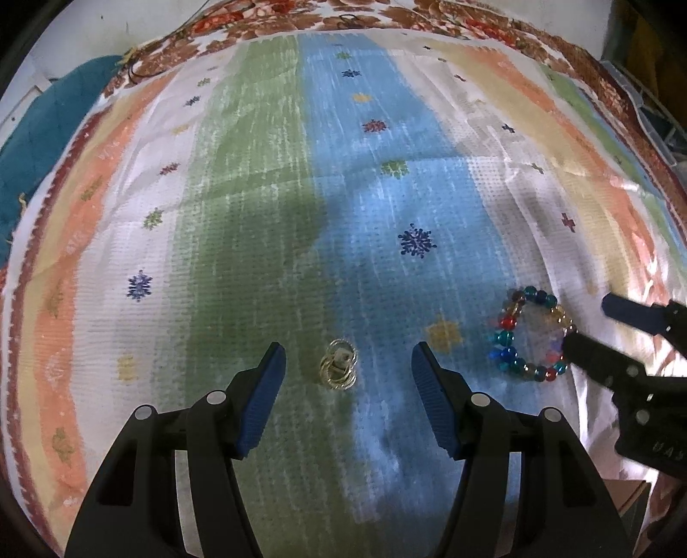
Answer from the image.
How far away from the viewer does the surface at (291, 207) sit? In m, please.
0.163 meters.

Tell me: the surface at (225, 93) or the surface at (564, 384), which is nearer the camera?
The surface at (564, 384).

What's the camera depth reading for the surface at (417, 329)? In m, please.
0.136 meters.

So how far away from us is the surface at (414, 338) in this picture? In m, please.
0.134 meters.

